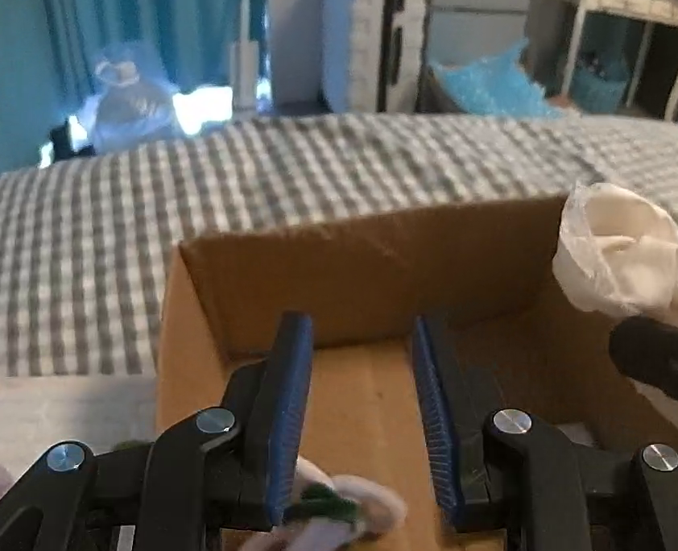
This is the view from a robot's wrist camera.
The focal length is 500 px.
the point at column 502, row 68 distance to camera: 131 cm
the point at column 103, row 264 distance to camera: 34 cm
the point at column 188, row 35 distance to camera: 174 cm
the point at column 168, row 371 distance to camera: 18 cm
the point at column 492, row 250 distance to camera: 26 cm
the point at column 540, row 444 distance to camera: 7 cm
